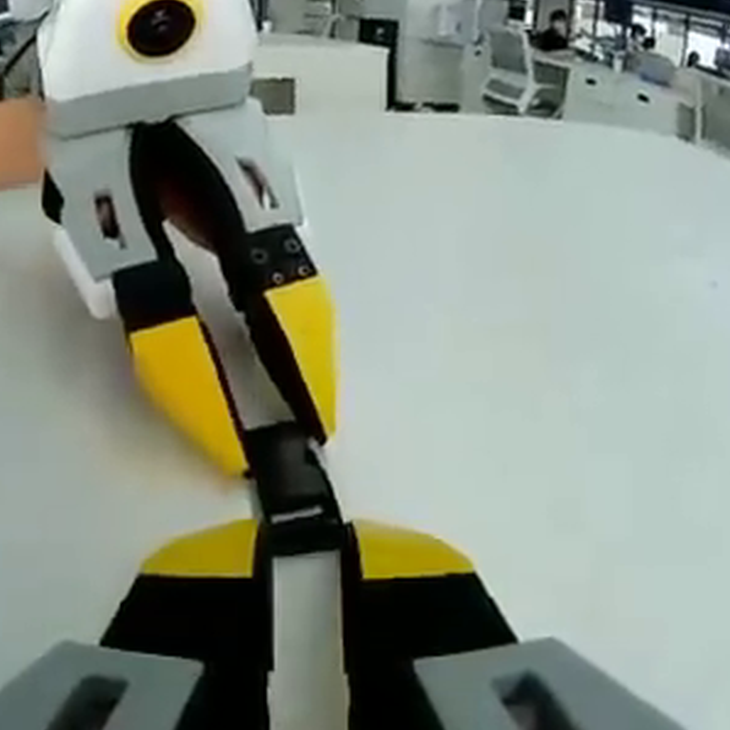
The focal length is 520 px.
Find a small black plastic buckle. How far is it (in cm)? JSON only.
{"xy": [302, 518], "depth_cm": 13.4}
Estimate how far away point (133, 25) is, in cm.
13.8
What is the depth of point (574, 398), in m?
0.18
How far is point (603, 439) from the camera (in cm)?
15.7
